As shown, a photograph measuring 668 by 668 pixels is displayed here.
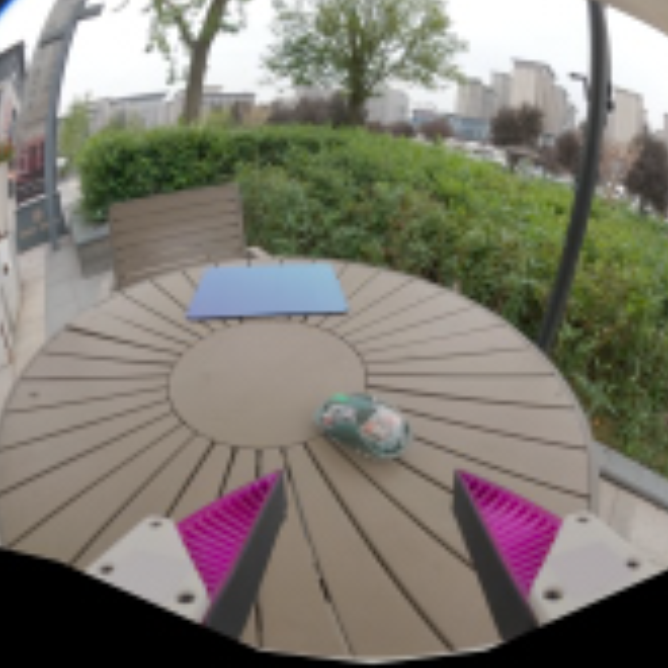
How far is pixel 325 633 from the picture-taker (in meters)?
0.177

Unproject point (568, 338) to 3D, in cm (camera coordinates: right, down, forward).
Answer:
(101.9, 1.2, 130.5)

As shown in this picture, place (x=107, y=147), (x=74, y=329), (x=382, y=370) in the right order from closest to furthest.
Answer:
(x=382, y=370) < (x=74, y=329) < (x=107, y=147)

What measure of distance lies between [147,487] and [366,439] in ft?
0.703

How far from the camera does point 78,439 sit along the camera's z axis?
0.983 ft

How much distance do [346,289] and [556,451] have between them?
1.463ft

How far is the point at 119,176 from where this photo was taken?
8.680 ft

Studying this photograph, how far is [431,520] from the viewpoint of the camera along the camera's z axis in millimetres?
261

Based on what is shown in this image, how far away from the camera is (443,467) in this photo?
0.310 meters

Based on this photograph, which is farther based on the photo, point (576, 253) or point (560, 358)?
point (560, 358)

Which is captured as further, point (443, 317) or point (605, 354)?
point (605, 354)

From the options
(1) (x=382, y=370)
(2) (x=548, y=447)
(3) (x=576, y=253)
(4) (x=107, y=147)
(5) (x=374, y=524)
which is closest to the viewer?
(5) (x=374, y=524)

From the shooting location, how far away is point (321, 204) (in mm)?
2521

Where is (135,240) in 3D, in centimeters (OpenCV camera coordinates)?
(-65.9, -30.4, 100.1)

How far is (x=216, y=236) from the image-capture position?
3.779 feet

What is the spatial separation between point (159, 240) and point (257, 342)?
80.2 centimetres

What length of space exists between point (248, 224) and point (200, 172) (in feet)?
3.591

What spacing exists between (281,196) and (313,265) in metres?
2.094

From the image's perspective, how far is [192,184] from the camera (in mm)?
3214

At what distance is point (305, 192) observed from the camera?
100.86 inches

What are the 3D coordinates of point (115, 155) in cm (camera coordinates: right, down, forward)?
(-209.1, -164.5, 248.2)

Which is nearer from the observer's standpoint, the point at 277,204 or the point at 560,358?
the point at 560,358

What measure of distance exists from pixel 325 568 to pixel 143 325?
1.467 ft
